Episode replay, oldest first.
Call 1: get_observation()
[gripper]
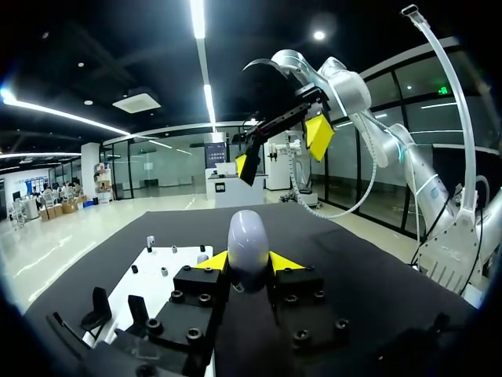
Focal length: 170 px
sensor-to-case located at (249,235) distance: 10.6 centimetres.
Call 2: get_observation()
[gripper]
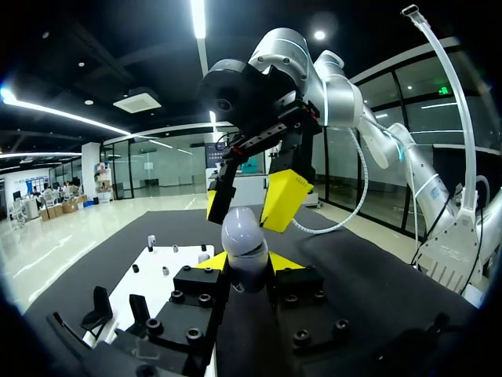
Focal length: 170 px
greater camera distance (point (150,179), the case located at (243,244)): Point (150,179).
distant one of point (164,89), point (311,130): Point (164,89).
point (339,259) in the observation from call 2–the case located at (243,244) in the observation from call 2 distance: 24.2 centimetres.
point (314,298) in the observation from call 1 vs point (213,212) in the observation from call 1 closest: Point (314,298) in the observation from call 1.
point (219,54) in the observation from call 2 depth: 190.9 centimetres.
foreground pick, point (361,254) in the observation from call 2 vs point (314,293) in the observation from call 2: Point (314,293) in the observation from call 2.
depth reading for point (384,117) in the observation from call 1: 176.3 centimetres.
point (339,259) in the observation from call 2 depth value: 25.3 centimetres.
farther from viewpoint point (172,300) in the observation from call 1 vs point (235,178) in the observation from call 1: Point (235,178) in the observation from call 1.
